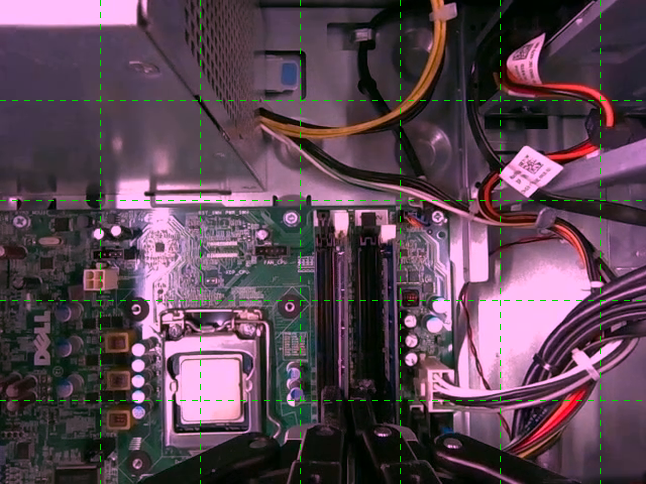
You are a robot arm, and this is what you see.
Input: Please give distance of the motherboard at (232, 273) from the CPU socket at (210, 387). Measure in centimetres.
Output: 5.5
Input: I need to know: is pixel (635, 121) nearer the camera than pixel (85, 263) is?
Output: yes
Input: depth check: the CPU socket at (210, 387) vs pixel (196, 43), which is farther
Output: CPU socket at (210, 387)
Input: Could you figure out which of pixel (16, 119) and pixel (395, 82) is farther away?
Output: pixel (395, 82)
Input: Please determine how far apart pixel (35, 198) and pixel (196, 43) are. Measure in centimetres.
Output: 16.9
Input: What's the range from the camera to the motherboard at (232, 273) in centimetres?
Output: 19.8
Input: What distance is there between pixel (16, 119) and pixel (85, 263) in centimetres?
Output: 11.6
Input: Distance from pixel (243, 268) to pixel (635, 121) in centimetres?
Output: 16.5
